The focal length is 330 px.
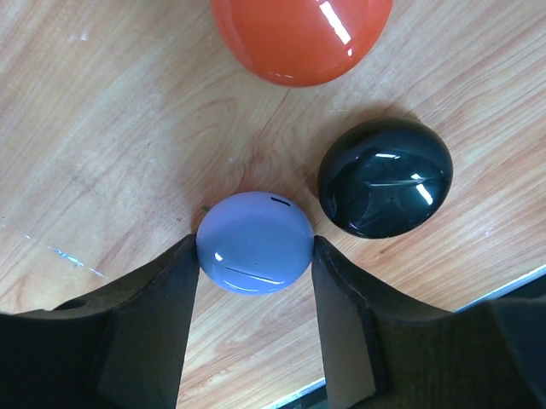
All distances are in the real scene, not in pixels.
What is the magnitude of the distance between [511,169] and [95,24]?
0.167 m

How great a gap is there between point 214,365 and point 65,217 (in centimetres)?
13.3

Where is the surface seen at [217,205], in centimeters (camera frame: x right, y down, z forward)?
(-2.1, 0.1, 13.1)

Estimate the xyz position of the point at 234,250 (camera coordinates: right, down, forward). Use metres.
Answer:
(-0.014, 0.018, 0.126)

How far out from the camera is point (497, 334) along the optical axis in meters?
0.038

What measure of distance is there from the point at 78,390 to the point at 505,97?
0.511ft

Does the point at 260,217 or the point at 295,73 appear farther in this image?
the point at 260,217

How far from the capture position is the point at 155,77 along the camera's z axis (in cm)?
11.2

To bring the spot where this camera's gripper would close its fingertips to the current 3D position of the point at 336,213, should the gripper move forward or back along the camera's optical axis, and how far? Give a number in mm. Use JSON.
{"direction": "back", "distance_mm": 24}

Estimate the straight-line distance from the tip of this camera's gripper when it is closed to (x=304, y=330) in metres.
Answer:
0.078

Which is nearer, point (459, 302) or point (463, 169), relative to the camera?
point (463, 169)

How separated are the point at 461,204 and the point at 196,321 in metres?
0.149

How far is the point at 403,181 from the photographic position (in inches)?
4.51

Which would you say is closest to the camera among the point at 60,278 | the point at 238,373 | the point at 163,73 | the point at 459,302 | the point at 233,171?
the point at 163,73

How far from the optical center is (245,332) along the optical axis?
0.195 metres

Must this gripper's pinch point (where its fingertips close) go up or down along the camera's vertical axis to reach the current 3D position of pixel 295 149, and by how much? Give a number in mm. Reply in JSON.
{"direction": "up", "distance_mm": 40}

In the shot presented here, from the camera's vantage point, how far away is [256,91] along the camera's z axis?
0.116 m

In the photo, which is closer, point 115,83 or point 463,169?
point 115,83

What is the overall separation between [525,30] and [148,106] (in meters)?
0.131

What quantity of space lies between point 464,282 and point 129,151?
7.11 inches

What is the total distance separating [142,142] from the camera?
125 millimetres

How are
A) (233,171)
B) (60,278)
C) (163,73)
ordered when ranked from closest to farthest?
(163,73) < (233,171) < (60,278)

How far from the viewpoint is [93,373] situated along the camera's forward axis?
0.207 feet

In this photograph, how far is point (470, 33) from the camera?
0.358 feet

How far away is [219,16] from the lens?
0.294ft

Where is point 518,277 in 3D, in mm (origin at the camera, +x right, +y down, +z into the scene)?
(136, 41, 180)

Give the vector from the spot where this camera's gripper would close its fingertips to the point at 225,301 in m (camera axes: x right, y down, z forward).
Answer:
(-0.018, 0.034, 0.029)
